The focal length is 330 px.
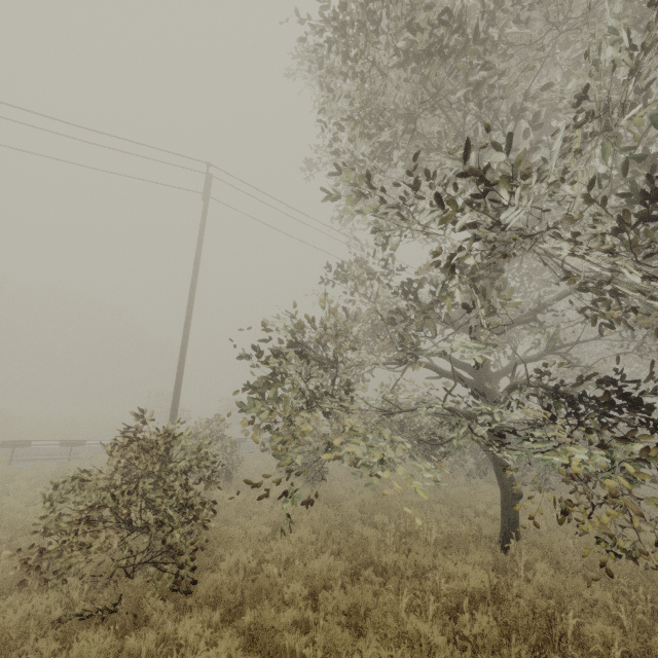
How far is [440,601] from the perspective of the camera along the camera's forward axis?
5082 mm

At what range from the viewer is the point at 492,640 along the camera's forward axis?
14.7 ft

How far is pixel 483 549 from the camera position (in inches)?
301

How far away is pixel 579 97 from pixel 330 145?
4.27 m

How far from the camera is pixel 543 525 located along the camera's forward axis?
8898mm

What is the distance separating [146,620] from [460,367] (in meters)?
8.45

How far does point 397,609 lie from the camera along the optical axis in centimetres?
499

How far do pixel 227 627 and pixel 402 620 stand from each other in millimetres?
2693

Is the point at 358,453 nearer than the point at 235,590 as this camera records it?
Yes

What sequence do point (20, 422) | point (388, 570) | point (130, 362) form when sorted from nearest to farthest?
point (388, 570) < point (20, 422) < point (130, 362)

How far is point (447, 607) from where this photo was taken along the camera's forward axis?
5.39 meters

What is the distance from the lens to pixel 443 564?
685 centimetres

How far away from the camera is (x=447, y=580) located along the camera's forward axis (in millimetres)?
6168

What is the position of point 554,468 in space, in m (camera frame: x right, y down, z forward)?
(3.01, 1.86, 4.39)

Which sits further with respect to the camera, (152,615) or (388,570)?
(388,570)

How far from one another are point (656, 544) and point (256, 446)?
20.1 m

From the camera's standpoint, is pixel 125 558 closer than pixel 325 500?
Yes

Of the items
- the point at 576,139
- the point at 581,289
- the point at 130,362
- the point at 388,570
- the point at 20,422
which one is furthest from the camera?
the point at 130,362

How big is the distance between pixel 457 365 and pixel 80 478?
8.83 m

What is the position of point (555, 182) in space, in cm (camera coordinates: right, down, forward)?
(270, -175, 392)

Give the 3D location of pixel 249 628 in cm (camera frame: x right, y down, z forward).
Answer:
(-117, 441, 484)
